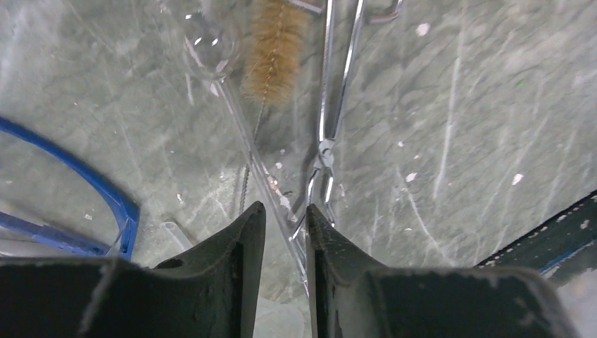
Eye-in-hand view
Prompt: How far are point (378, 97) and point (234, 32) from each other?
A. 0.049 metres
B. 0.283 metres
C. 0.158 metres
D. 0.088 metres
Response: D.

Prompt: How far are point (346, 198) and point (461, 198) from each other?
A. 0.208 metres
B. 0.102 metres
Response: B.

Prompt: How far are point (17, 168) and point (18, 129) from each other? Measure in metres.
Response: 0.020 metres.

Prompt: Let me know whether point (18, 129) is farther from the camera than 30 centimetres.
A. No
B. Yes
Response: A.

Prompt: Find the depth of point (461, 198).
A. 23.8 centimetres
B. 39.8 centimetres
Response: A.

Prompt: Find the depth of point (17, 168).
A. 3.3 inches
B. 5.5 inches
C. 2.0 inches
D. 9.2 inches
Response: B.

